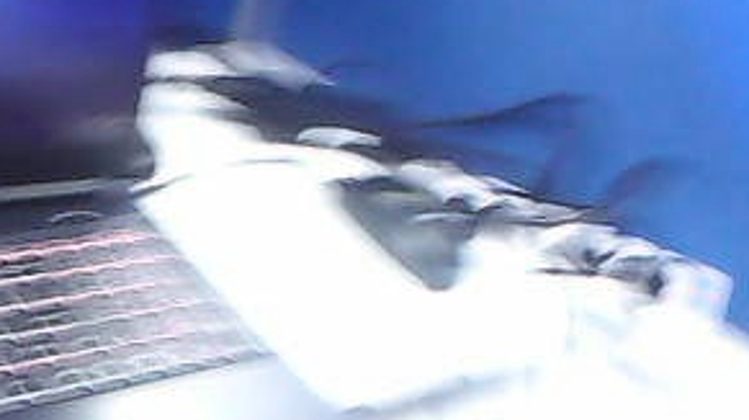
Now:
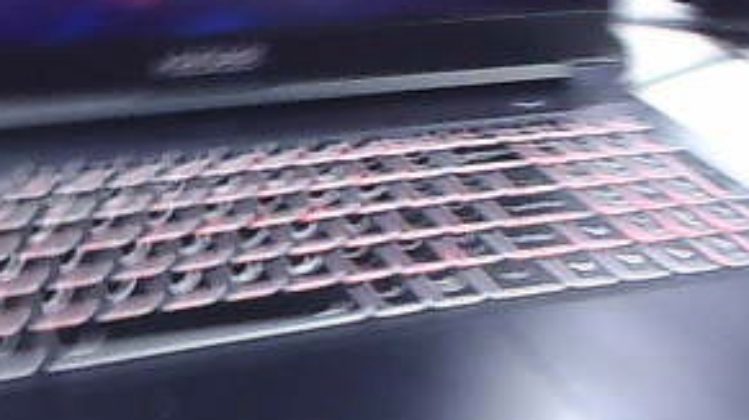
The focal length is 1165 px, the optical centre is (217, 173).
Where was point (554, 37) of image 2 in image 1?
[86, 160]
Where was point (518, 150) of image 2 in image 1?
[47, 260]
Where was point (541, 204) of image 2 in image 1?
[56, 313]
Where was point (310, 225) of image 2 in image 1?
out of view
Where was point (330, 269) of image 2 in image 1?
out of view
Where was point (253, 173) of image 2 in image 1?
out of view
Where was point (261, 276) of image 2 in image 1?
out of view
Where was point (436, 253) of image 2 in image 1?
out of view
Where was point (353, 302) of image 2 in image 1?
out of view
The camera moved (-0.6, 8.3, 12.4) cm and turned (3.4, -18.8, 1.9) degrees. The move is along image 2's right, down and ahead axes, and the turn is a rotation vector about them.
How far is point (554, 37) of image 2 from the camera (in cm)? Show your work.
Same point in image 1: (86, 160)
Lens distortion: small
Without the rotation = (86, 160) rotated by (-3.4, 18.8, -1.9) degrees = (474, 228)
Disparity in y = 228 - 37 = 191 px
Pixels from centre = 228 - 173 = 55 px
Depth = (focal length * move down - pixels from centre * move ahead) / disparity = (1165 * 8.3 - 55 * 12.4) / 191 = (9669.5 - 682) / 191 = 8987.5 / 191 = 47.1 cm
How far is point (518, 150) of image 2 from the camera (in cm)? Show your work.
Same point in image 1: (47, 260)
Lens distortion: small
Without the rotation = (47, 260) rotated by (-3.4, 18.8, -1.9) degrees = (437, 331)
Disparity in y = 331 - 150 = 181 px
Pixels from centre = 331 - 173 = 158 px
Depth = (focal length * move down - pixels from centre * move ahead) / disparity = (1165 * 8.3 - 158 * 12.4) / 181 = (9669.5 - 1959.2) / 181 = 7710.3 / 181 = 42.6 cm
